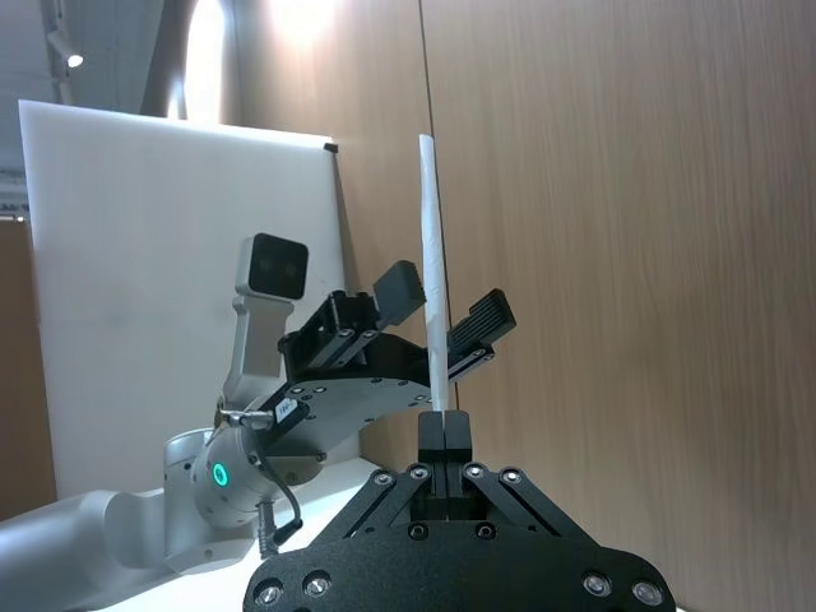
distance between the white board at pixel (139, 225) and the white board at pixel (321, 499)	59 centimeters
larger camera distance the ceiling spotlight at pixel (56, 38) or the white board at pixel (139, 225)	the ceiling spotlight
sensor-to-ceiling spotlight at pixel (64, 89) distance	304 centimeters
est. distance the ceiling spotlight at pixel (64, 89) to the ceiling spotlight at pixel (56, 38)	28 centimeters
